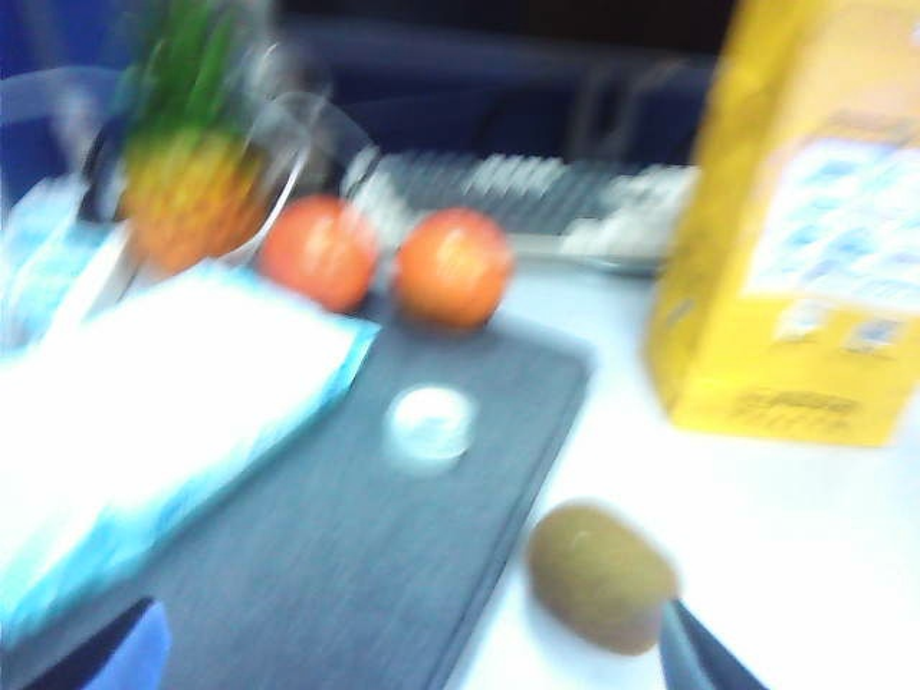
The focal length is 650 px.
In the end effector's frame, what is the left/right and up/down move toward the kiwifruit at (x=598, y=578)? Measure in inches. Go 2.4 inches right and 5.3 inches down.
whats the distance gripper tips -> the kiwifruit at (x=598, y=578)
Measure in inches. About 7.6 inches from the kiwifruit at (x=598, y=578).
